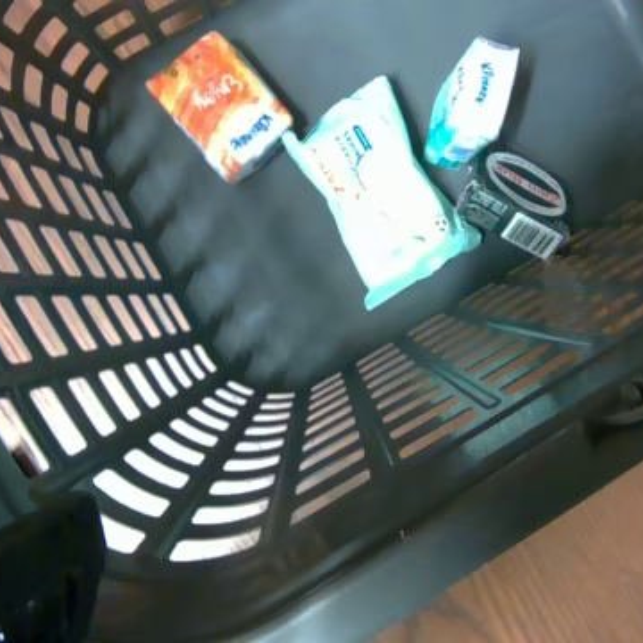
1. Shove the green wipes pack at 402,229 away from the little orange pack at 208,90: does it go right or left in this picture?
right
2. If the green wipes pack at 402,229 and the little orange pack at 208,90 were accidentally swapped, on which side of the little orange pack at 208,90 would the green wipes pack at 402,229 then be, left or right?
left
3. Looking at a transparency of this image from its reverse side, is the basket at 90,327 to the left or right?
right
